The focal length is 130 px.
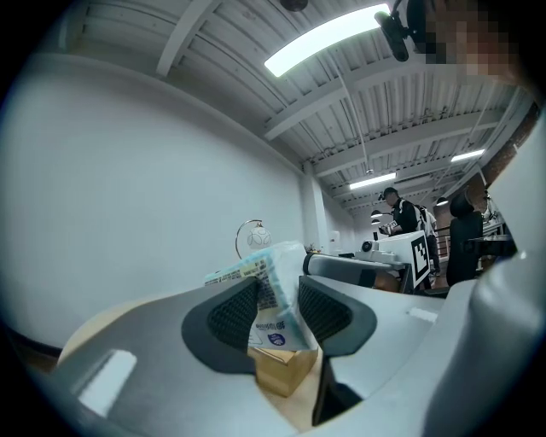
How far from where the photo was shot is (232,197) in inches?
54.91

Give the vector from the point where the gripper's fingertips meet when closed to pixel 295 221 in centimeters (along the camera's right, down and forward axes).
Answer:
(36.6, 2.0, 211.4)

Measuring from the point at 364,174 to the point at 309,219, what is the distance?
95.65 inches

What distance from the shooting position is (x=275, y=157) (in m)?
2.167

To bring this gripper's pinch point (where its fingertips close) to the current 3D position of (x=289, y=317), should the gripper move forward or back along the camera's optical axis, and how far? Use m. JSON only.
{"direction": "back", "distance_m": 0.026}

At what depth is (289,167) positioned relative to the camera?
2434 millimetres

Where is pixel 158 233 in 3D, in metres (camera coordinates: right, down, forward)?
(-0.927, 0.130, 0.823)

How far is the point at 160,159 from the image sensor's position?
2.839 ft

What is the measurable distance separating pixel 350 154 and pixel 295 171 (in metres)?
1.237

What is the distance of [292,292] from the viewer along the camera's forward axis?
0.093 metres

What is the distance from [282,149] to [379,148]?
191.5cm

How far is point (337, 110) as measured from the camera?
1581mm

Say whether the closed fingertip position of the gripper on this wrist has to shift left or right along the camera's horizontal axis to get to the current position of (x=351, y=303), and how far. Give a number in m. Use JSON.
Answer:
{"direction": "right", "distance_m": 0.030}

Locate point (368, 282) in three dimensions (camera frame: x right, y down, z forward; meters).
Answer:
(0.097, 0.067, 0.108)

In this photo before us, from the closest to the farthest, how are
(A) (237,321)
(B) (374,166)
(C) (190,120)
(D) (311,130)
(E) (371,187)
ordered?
(A) (237,321) → (C) (190,120) → (D) (311,130) → (B) (374,166) → (E) (371,187)

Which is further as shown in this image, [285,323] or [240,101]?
[240,101]

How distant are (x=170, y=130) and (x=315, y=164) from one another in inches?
109.87

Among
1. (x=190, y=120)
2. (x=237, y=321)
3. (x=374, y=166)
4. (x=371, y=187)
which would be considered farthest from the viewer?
(x=371, y=187)

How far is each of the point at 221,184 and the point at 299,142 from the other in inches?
73.14

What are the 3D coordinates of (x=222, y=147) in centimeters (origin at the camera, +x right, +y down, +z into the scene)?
(-62.2, -84.2, 137.4)

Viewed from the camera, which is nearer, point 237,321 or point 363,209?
point 237,321

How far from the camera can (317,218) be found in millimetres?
2366

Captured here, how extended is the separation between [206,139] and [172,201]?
794 mm

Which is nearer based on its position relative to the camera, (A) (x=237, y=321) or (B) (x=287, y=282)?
(A) (x=237, y=321)

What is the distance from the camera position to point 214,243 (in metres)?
1.164

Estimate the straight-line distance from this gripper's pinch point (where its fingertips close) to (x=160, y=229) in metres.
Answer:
1.179

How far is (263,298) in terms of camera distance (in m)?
0.094
